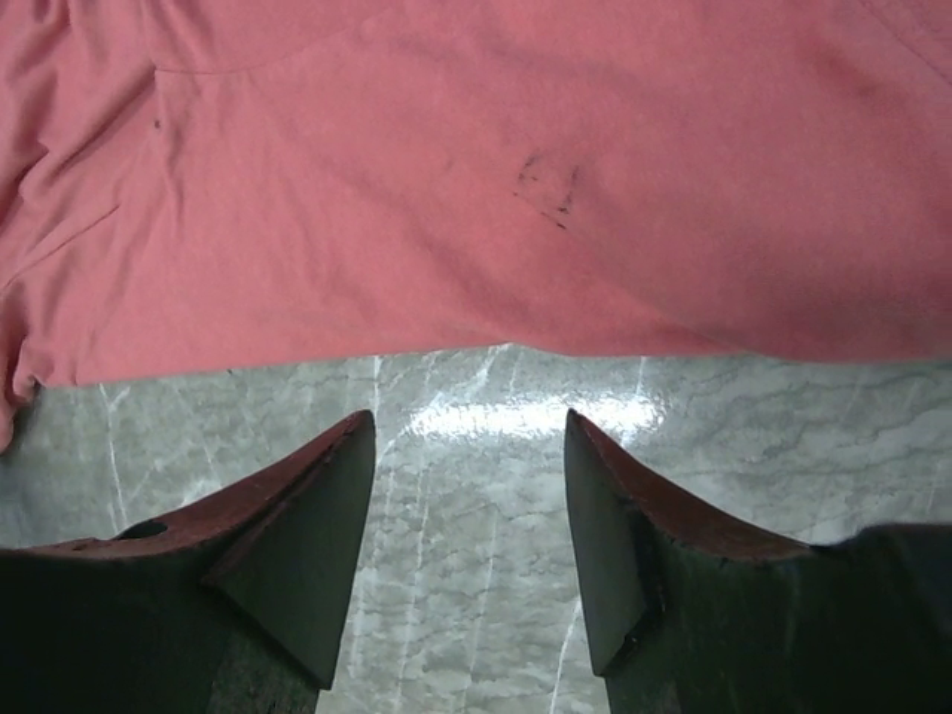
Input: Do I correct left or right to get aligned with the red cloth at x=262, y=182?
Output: left
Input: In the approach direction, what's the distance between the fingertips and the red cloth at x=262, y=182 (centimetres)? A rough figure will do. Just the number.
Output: 13
